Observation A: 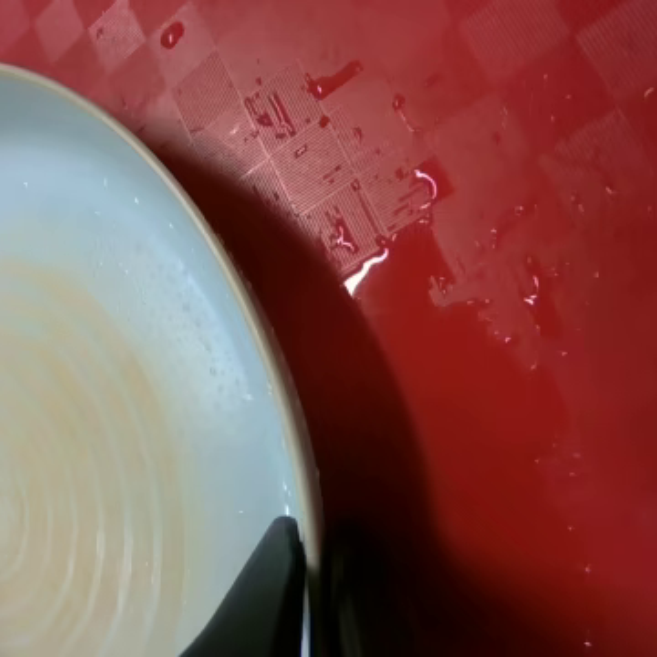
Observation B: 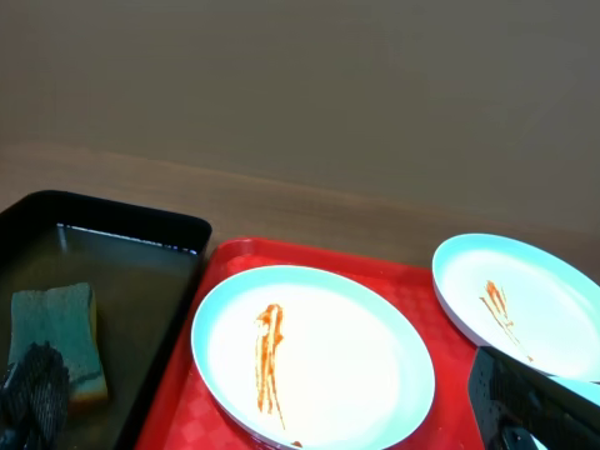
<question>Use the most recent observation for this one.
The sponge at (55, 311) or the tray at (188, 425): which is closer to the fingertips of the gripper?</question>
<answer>The tray</answer>
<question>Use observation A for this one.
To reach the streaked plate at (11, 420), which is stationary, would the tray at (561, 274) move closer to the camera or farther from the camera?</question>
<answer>Farther</answer>
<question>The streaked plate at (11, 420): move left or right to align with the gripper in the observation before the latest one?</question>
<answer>Right</answer>
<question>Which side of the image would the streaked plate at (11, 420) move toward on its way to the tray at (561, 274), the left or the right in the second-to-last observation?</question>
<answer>Right</answer>
